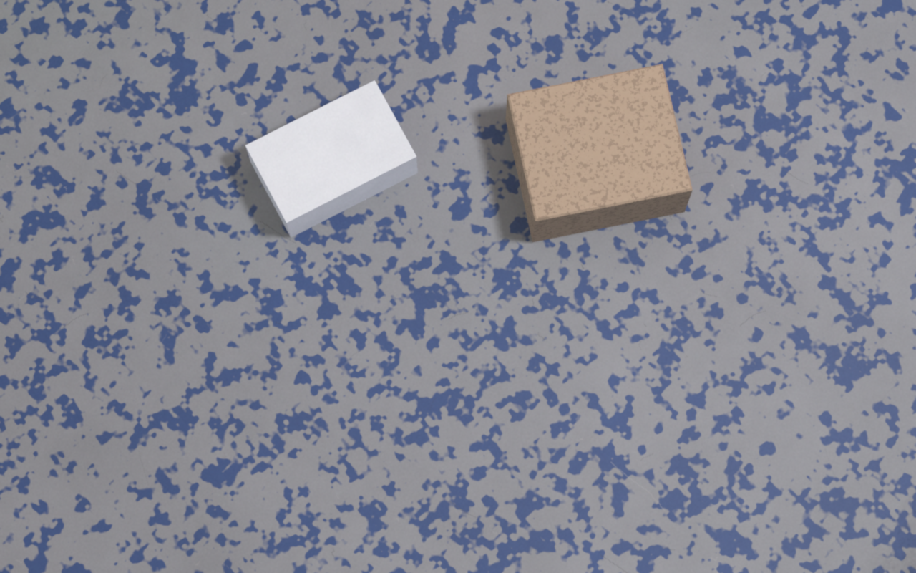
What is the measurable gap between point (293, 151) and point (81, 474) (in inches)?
6.28

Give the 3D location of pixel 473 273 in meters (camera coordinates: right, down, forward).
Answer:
(0.006, -0.005, 0.936)

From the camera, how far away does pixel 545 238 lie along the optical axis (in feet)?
3.074

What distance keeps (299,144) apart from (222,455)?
133mm

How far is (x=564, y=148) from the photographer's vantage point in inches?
35.91

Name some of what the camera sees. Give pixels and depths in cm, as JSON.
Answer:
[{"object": "block", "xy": [333, 158], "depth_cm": 92.3}]

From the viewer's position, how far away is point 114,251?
93.8 centimetres

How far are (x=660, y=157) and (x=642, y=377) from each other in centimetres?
9.2

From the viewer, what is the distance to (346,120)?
0.927m

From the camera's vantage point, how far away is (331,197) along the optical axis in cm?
91.9

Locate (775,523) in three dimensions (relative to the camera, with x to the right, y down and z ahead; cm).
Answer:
(13.0, 9.7, 91.1)

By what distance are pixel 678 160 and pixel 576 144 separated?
4.2cm

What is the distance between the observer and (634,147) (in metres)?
0.912

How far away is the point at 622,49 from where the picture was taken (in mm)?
959

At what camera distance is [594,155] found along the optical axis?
91.1cm
